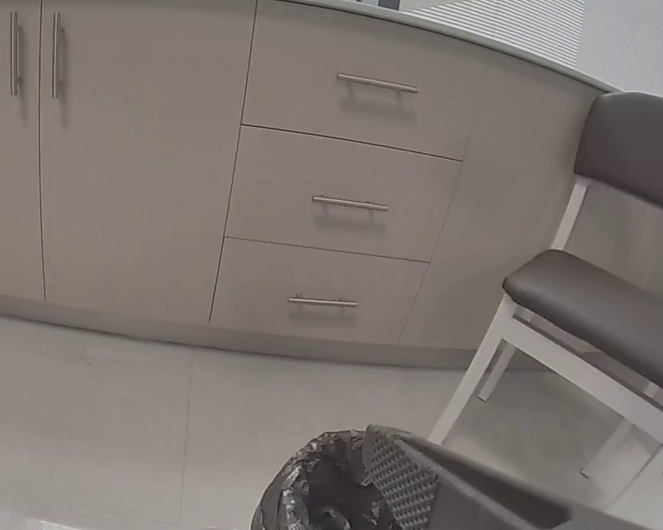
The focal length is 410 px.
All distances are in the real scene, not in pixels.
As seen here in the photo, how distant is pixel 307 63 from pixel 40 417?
0.827 m

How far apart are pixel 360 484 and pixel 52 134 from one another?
30.04 inches

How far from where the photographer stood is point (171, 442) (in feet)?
2.333

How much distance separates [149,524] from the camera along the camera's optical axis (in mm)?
556

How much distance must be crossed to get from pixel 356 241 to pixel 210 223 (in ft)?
0.982

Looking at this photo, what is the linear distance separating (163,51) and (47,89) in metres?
0.224

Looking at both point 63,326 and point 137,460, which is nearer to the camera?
point 137,460

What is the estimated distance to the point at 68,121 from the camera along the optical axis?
1.956 feet

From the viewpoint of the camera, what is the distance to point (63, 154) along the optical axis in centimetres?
61.9

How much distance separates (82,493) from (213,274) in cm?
48.5

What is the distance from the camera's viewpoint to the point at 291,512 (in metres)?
0.423

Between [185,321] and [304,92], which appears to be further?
[185,321]

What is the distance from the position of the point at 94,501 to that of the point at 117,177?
1.908ft

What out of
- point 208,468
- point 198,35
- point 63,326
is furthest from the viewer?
point 63,326

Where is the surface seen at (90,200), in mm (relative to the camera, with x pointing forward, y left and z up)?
(677, 449, 122)

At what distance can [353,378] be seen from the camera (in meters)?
1.055

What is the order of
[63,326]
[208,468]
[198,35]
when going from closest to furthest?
[198,35]
[208,468]
[63,326]

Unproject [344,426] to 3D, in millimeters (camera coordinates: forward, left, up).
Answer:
(901, -43, -348)

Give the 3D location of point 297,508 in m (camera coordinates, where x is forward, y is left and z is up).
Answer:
(0.432, 0.021, -0.270)

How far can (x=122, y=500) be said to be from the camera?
1.873 feet

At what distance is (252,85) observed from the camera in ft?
2.178

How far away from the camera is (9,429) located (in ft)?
1.876

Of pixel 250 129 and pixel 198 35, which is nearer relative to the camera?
pixel 198 35
